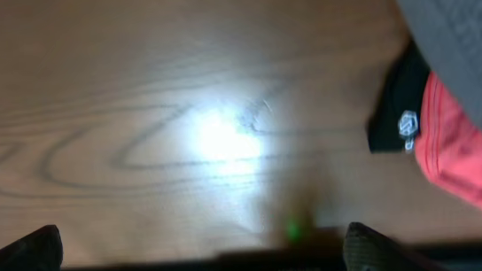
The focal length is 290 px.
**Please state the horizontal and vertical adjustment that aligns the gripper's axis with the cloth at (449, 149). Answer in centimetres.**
Right 19.5 cm, then down 2.7 cm

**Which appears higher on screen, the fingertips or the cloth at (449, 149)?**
The cloth at (449, 149)

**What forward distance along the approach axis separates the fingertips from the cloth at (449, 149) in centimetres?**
13.1 cm

